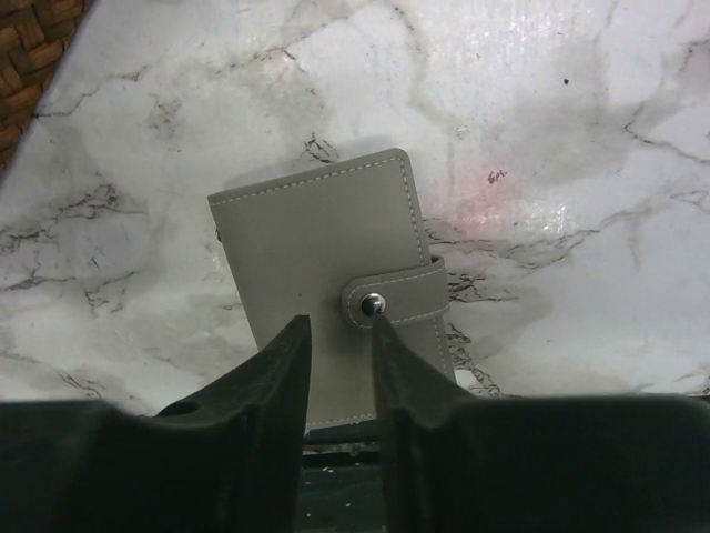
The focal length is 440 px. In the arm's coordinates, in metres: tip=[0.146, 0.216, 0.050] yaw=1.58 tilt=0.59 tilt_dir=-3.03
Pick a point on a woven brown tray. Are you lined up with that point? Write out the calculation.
Woven brown tray: pixel (38, 28)
Where the gripper would land: (348, 296)
Gap right in the picture: about -0.100 m
Gap up in the picture: about 0.098 m
Picture right, in the arm's axes = (cos(yaw), sin(yaw)) = (cos(1.58), sin(1.58)) = (-0.009, 1.000)
Picture up, in the arm's axes = (-sin(yaw), cos(yaw)) = (-1.000, -0.009)
Move = gap right * picture right + gap up * picture up = -0.100 * (-0.009, 1.000) + 0.098 * (-1.000, -0.009) = (-0.097, -0.101) m
New position = tip + move = (0.146, 0.216) + (-0.097, -0.101) = (0.049, 0.115) m
Length of the move = sqrt((-0.097)^2 + (-0.101)^2) = 0.140 m
Lined up (within 0.02 m)? 0.140 >= 0.02, so no
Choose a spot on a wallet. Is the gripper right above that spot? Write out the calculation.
Wallet: pixel (318, 241)
Where the gripper would land: (348, 296)
Gap right in the picture: about -0.013 m
Gap up in the picture: about 0.020 m
Picture right, in the arm's axes = (cos(yaw), sin(yaw)) = (cos(1.58), sin(1.58)) = (-0.009, 1.000)
Picture up, in the arm's axes = (-sin(yaw), cos(yaw)) = (-1.000, -0.009)
Move = gap right * picture right + gap up * picture up = -0.013 * (-0.009, 1.000) + 0.020 * (-1.000, -0.009) = (-0.020, -0.013) m
New position = tip + move = (0.146, 0.216) + (-0.020, -0.013) = (0.126, 0.203) m
Length of the move = sqrt((-0.020)^2 + (-0.013)^2) = 0.024 m
Lined up (within 0.02 m)? 0.024 >= 0.02, so no
